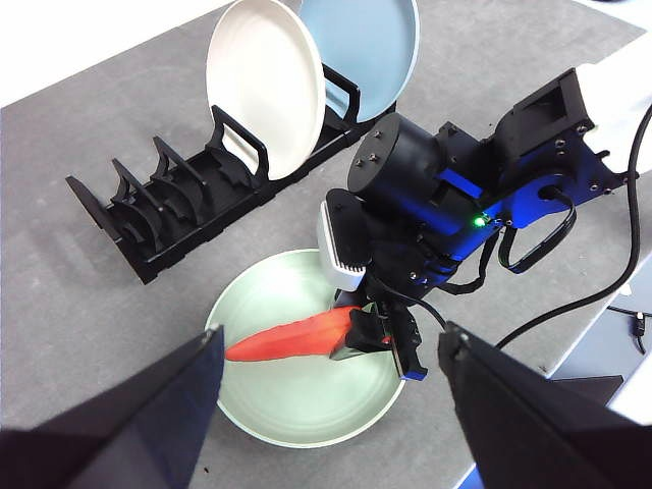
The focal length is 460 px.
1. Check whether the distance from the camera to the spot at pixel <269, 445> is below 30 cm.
nope
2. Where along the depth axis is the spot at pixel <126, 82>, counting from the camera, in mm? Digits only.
731
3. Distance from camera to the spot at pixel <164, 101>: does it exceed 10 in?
yep
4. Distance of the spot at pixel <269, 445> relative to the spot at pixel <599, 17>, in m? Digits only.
0.872
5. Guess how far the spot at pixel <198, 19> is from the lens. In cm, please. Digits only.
83.7
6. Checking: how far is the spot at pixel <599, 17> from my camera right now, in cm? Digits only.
80.9
